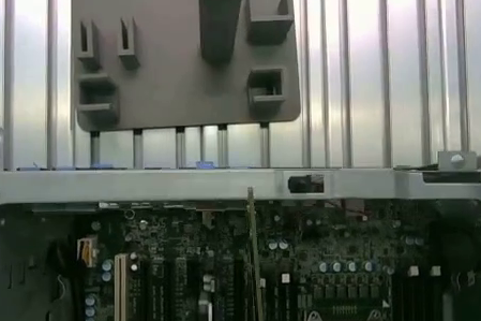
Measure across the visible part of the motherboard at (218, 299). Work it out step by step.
Actual size ≈ 27.4 cm
Edges: (83, 307), (391, 290)
Size in the image = sqrt((391 - 83)^2 + (307 - 290)^2) = 308 px
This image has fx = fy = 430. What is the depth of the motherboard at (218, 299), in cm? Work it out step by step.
Depth = focal length * actual size / size in the image = 430 * 27.4 / 308 = 38.3 cm
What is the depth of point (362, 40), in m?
0.413
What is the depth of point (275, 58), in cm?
40.2
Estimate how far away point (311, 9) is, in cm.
41.2
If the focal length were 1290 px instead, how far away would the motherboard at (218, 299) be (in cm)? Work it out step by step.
Depth = focal length * actual size / size in the image = 1290 * 27.4 / 308 = 114.8 cm
